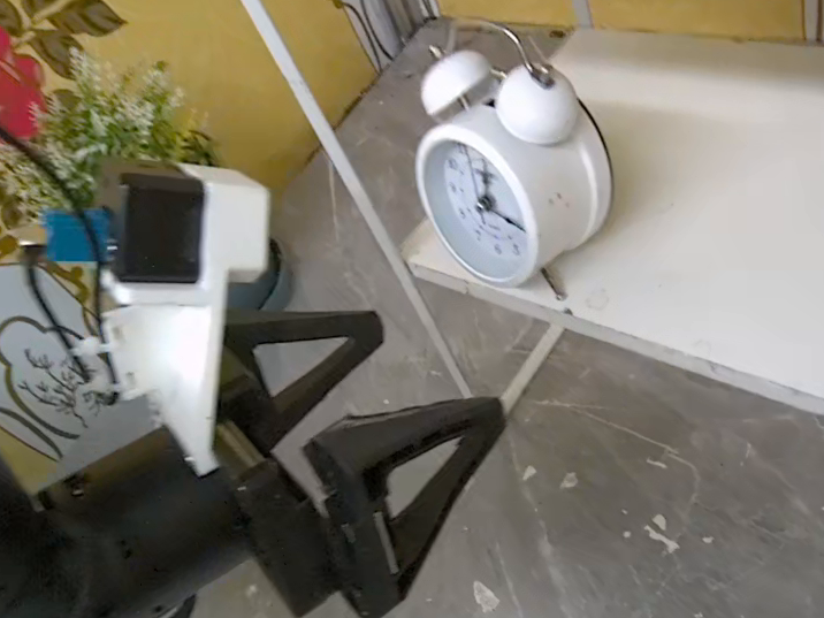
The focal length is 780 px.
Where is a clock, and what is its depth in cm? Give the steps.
Location: (509, 161)
Edges: (421, 196), (575, 98)
Size in pixels = sqrt((575 - 421)^2 + (196 - 98)^2) = 183 px
Real size ≈ 8.1 cm
Distance = focal length * real size / size in pixels = 780 * 8.1 / 183 = 34.5 cm
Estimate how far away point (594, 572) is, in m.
0.47
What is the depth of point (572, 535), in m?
0.49
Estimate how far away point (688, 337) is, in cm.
34.3
